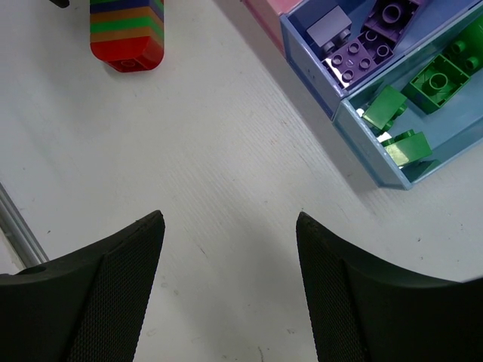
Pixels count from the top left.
The dark blue bin at (309, 64) lies roughly 13.9 cm from the fingertips.
